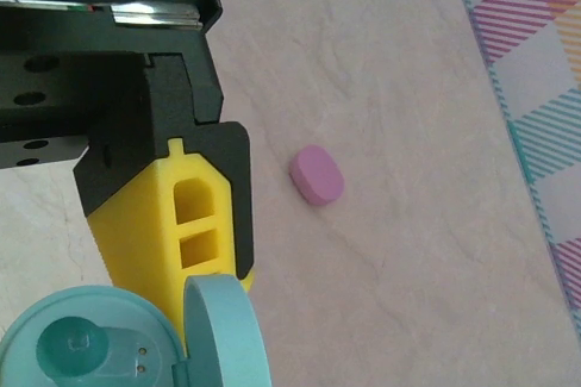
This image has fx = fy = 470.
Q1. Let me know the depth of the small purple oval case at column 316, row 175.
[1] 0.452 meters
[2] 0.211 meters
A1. 1

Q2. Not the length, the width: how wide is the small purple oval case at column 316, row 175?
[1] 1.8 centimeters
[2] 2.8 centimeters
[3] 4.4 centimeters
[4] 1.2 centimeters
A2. 3

